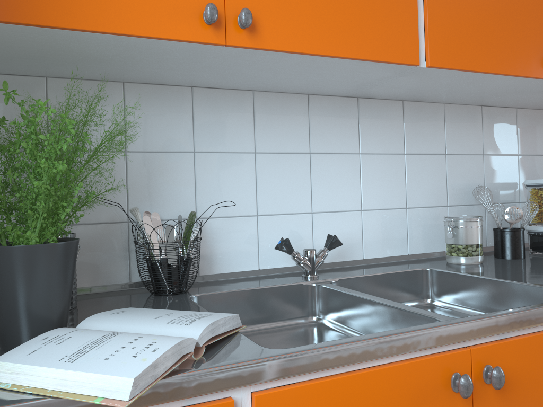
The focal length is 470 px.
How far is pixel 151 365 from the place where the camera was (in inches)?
22.5

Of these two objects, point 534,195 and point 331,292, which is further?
point 534,195

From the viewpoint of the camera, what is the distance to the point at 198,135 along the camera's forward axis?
1.32 m

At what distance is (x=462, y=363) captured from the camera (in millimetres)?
811

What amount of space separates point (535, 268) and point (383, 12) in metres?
0.84

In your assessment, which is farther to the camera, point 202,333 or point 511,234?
point 511,234

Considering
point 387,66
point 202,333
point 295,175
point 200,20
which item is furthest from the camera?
point 295,175

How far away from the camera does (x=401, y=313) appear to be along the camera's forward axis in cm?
96

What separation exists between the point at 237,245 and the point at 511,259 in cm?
90

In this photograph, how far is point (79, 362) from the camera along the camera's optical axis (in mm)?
589

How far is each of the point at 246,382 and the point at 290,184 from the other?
2.79ft

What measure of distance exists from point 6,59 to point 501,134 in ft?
5.51

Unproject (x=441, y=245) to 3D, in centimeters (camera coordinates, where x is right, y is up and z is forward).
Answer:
(66, -17, 168)

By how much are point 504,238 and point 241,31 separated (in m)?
1.12

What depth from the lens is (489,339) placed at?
2.80 ft

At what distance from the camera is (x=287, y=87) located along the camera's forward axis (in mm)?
1377

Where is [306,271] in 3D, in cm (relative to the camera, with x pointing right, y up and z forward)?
(14, -21, 131)

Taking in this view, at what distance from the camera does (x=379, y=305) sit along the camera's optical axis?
1026mm

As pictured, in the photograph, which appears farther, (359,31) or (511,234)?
(511,234)

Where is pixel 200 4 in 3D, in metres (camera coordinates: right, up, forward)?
(-0.12, 0.39, 0.96)

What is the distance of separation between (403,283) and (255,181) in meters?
0.53

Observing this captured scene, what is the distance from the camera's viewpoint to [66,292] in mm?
767

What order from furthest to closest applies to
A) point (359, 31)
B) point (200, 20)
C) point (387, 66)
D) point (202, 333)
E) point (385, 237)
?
point (385, 237)
point (387, 66)
point (359, 31)
point (200, 20)
point (202, 333)
